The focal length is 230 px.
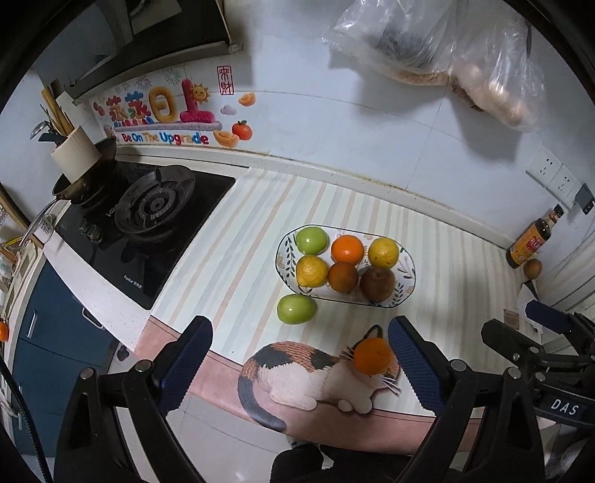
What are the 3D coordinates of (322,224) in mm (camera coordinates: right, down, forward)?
(53, -64, 510)

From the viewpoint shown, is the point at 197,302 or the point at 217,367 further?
the point at 197,302

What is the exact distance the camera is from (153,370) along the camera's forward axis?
6.4cm

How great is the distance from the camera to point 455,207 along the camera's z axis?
49.2 centimetres

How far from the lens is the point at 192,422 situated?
83.3 centimetres

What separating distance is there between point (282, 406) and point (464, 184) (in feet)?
1.984

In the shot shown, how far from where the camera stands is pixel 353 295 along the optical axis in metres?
0.406

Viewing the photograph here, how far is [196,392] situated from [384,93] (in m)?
0.650

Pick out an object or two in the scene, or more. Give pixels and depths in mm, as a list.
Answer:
- gas hob (149,219): 477 mm
- oval patterned plate (408,268): 428 mm
- green apple (311,240): 419 mm
- loose orange (373,357): 315 mm

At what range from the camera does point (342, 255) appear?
41.3 centimetres

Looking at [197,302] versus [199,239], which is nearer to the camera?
[197,302]

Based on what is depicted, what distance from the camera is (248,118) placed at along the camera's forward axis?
1.610 ft

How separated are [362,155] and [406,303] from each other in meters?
0.343

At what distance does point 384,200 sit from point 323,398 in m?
0.479

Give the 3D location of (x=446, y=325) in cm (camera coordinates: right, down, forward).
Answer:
(30.4, 15.1, 38.4)

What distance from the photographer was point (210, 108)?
0.486 meters

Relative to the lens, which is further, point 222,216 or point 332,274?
point 222,216

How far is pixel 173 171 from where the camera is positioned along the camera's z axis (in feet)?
1.796
